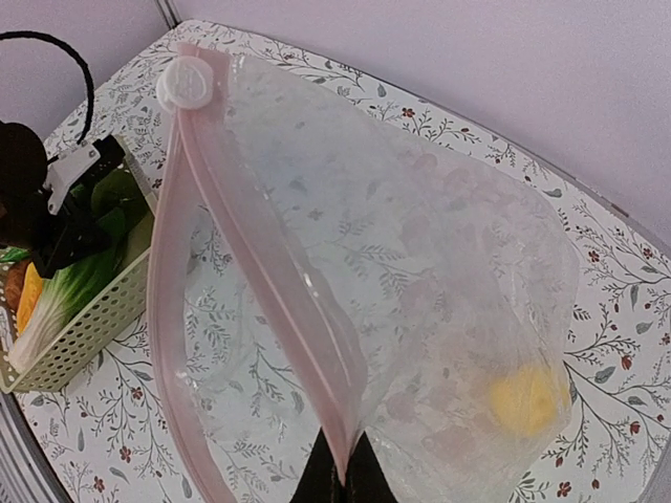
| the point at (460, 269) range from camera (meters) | 0.370 |
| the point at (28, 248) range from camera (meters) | 0.255 |
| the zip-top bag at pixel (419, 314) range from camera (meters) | 0.350 |
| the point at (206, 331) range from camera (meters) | 0.355 |
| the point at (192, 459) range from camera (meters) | 0.298 |
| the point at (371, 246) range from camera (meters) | 0.387 |
